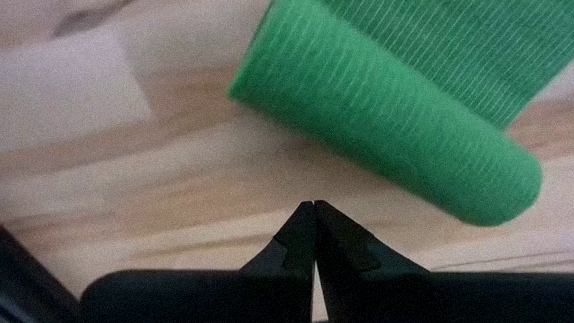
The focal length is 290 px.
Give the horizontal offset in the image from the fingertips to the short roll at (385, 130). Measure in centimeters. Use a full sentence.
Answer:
Relative to the jaws, the side-to-side position of the short roll at (385, 130) is 1.7 centimeters to the right.
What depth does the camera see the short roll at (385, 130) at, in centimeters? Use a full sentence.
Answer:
The distance between the lens and the short roll at (385, 130) is 8.2 centimeters.
